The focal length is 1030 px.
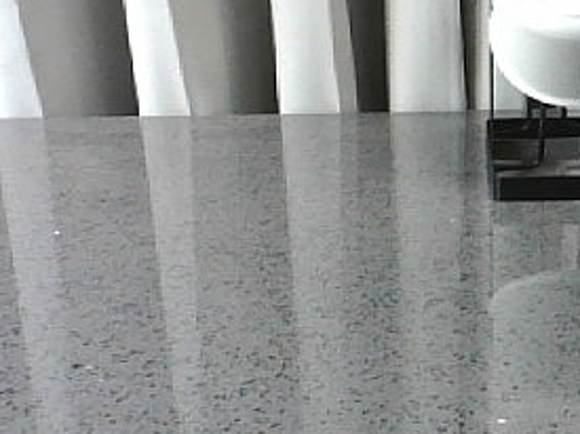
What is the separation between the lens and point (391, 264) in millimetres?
489

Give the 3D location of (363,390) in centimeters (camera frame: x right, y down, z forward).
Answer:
(2.7, 6.4, 38.0)

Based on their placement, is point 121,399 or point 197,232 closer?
point 121,399

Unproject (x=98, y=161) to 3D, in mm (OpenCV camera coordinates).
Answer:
(-123, -36, 694)

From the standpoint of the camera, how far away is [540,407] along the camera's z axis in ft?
1.168

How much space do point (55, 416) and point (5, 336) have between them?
0.266 ft

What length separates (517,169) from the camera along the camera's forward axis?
58.0 centimetres

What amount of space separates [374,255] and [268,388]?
133mm

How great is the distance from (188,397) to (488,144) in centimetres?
31.0

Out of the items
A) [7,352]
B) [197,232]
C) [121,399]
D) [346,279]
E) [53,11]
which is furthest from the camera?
[53,11]

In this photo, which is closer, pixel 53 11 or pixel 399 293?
pixel 399 293

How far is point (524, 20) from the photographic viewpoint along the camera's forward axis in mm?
490

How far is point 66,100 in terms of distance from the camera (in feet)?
2.702

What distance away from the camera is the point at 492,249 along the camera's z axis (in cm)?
49.8

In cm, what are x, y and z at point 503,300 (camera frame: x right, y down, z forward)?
(9.2, 3.6, 44.1)

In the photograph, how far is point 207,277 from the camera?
495mm

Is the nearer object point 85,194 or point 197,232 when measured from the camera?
point 197,232

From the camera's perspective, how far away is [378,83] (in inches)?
31.09

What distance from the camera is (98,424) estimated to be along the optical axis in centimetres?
37.6

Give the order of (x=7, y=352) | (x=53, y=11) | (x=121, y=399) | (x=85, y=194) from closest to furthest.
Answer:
(x=121, y=399)
(x=7, y=352)
(x=85, y=194)
(x=53, y=11)

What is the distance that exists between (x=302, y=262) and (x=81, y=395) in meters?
0.140

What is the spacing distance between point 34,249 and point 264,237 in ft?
0.382

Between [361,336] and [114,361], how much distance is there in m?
0.098
